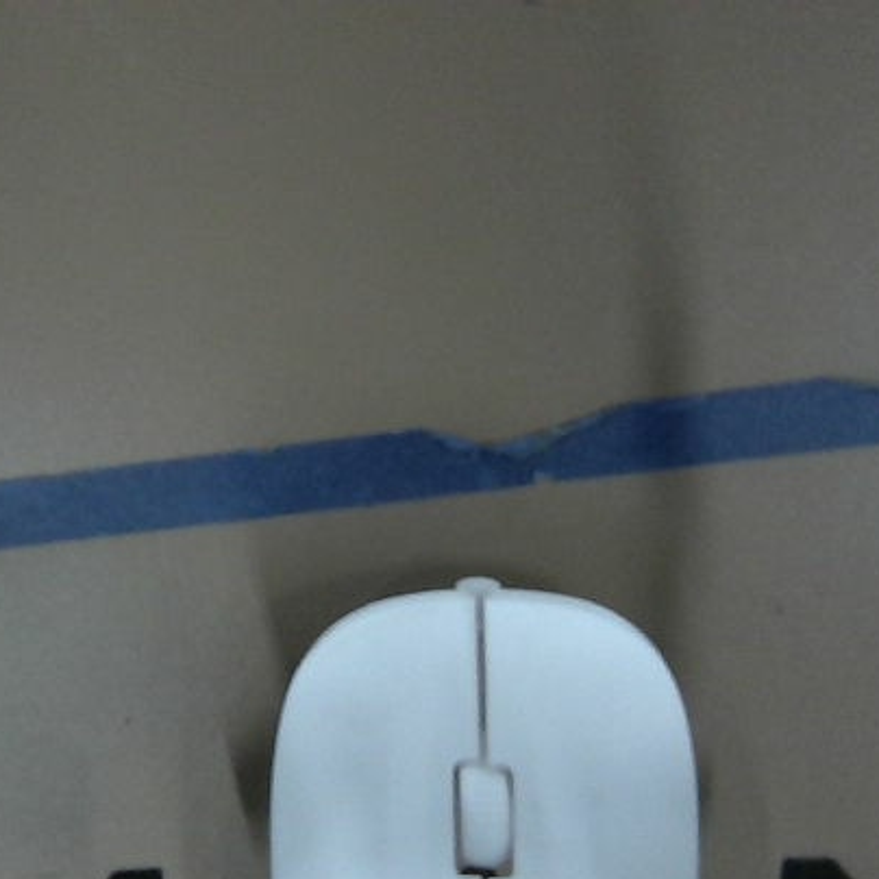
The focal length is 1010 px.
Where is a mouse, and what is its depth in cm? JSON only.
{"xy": [486, 771], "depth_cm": 13.1}
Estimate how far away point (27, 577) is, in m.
0.147
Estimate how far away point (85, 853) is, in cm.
16.2
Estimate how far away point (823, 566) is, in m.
0.142
